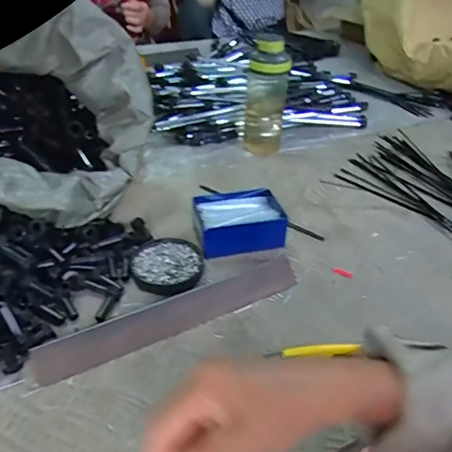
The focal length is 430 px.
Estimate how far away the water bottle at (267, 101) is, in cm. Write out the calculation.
Endpoints: (274, 34), (256, 154)
Real span ≈ 21.0 cm
Apparent span = √((274 − 256)² + (154 − 34)²) = 121 px
Depth = focal length × real span / apparent span = 430 × 21.0 / 121 = 74.6 cm
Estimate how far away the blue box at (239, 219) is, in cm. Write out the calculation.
Endpoints: (193, 228), (286, 215)
Real span ≈ 12.1 cm
Apparent span = √((286 − 193)² + (228 − 215)²) = 94 px
Depth = focal length × real span / apparent span = 430 × 12.1 / 94 = 55.4 cm
